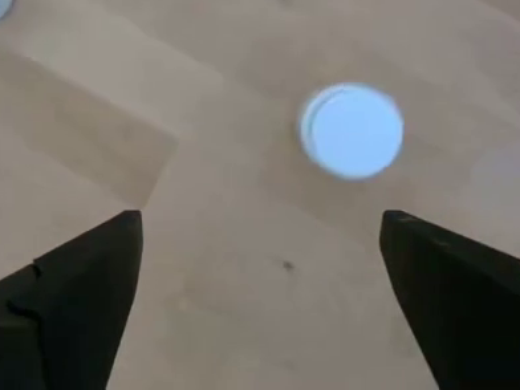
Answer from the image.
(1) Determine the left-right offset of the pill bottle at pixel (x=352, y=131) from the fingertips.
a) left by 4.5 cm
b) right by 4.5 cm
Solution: b)
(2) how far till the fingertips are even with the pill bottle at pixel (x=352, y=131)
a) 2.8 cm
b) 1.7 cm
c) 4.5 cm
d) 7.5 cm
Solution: d)
